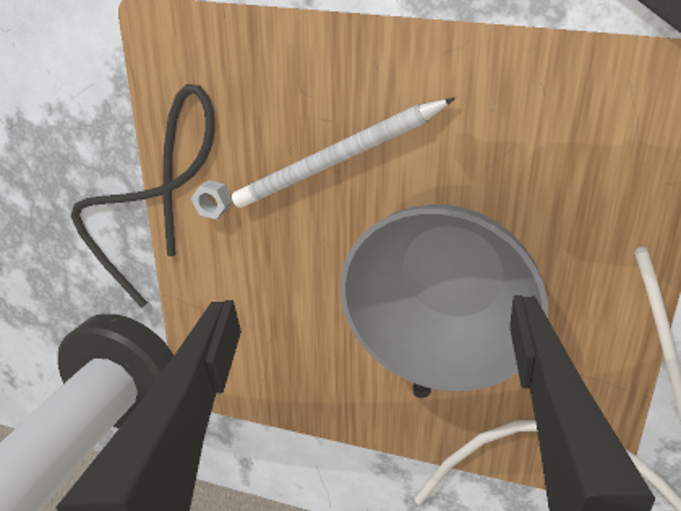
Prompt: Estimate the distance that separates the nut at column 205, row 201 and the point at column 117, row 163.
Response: 0.064 meters

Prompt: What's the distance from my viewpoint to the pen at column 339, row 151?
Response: 0.322 meters

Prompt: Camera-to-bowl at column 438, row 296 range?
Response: 0.350 meters

